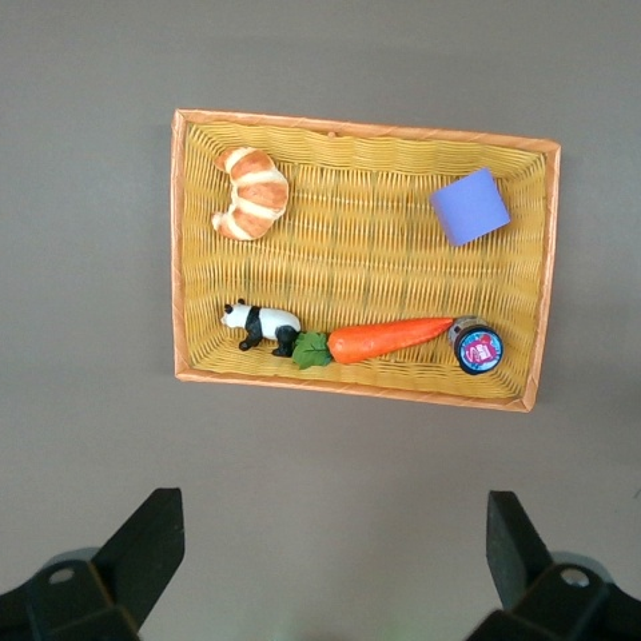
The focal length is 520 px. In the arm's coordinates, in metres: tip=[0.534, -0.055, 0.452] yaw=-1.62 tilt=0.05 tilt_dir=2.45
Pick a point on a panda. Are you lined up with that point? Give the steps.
Panda: at (278, 326)
Going straight down, the gripper lands at: (369, 333)
Offset right in the picture ≈ -0.103 m
Offset up in the picture ≈ 0.010 m
Picture right, in the arm's axes = (cos(yaw), sin(yaw)) = (cos(-1.62), sin(-1.62)) = (-0.049, -0.999)
Picture up, in the arm's axes = (-sin(yaw), cos(yaw)) = (0.999, -0.049)
Move = offset right × picture right + offset up × picture up = -0.103 × (-0.049, -0.999) + 0.010 × (0.999, -0.049) = (0.015, 0.102) m
Target = tip + move = (0.534, -0.055) + (0.015, 0.102) = (0.549, 0.047) m
Length of the move = √(0.015² + 0.102²) = 0.103 m
Lined up (within 0.02 m)? 0.103 ≥ 0.02, so no
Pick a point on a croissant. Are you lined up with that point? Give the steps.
Croissant: at (261, 187)
Going straight down, the gripper lands at: (369, 333)
Offset right in the picture ≈ -0.111 m
Offset up in the picture ≈ 0.160 m
Picture right, in the arm's axes = (cos(yaw), sin(yaw)) = (cos(-1.62), sin(-1.62)) = (-0.049, -0.999)
Picture up, in the arm's axes = (-sin(yaw), cos(yaw)) = (0.999, -0.049)
Move = offset right × picture right + offset up × picture up = -0.111 × (-0.049, -0.999) + 0.160 × (0.999, -0.049) = (0.165, 0.103) m
Target = tip + move = (0.534, -0.055) + (0.165, 0.103) = (0.699, 0.048) m
Length of the move = √(0.165² + 0.103²) = 0.195 m
Lined up (within 0.02 m)? 0.195 ≥ 0.02, so no
